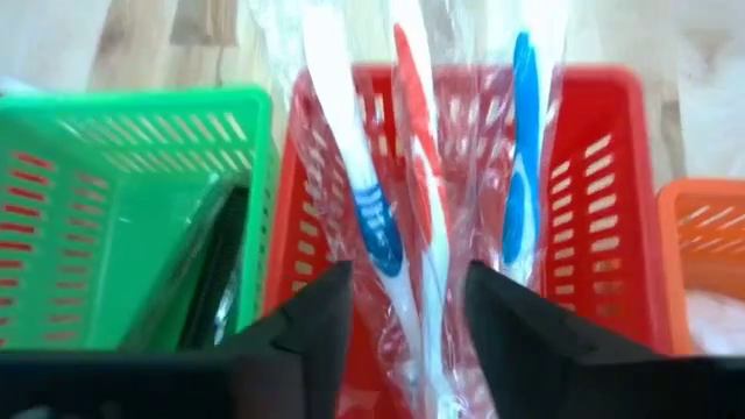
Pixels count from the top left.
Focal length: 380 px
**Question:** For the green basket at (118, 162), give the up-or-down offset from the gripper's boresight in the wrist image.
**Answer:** 16 mm up

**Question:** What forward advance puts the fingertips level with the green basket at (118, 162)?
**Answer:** ~75 mm

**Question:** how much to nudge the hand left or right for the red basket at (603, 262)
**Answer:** 66 mm to the right

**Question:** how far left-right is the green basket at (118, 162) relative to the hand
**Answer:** 129 mm to the left

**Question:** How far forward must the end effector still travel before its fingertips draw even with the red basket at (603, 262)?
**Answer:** ~15 mm

